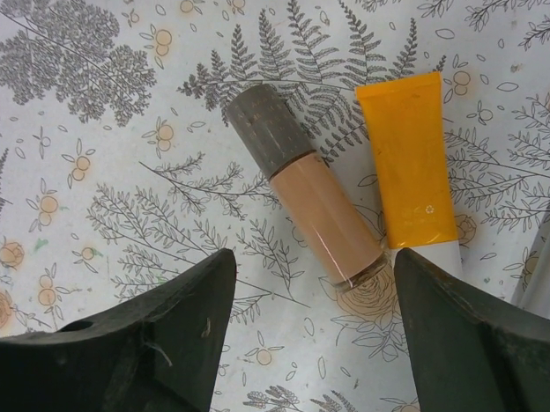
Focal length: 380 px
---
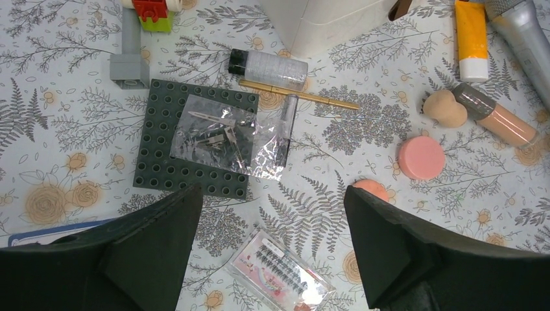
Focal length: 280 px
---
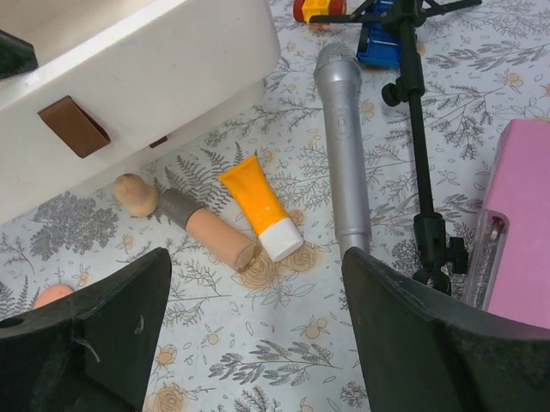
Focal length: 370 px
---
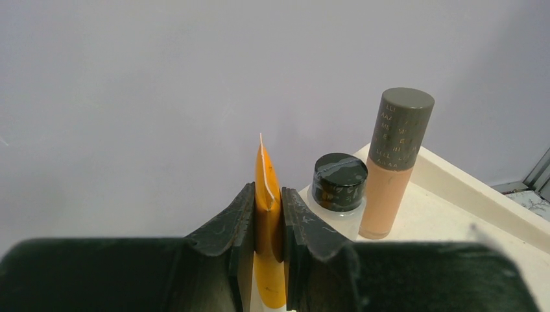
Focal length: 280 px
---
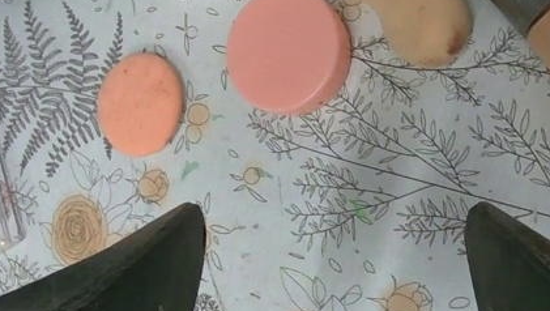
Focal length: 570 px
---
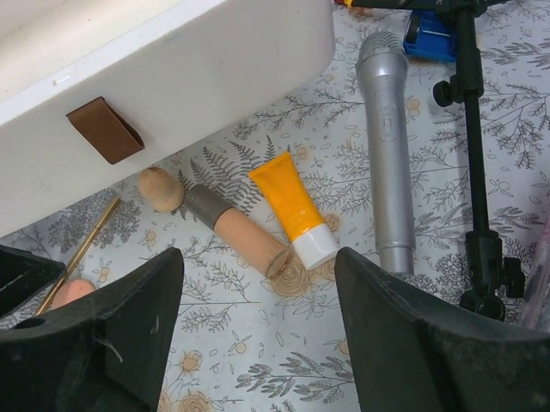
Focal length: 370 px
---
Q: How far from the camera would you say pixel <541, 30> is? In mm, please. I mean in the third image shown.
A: approximately 389 mm
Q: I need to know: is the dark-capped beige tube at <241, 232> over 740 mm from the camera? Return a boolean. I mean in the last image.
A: false
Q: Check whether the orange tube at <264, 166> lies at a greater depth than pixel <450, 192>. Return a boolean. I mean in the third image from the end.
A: false
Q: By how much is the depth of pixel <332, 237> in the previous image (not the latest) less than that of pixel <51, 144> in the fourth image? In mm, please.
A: 109 mm
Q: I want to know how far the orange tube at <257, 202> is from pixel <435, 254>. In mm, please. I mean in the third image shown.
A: approximately 161 mm
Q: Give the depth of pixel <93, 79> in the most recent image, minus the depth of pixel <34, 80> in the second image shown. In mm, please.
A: -154 mm
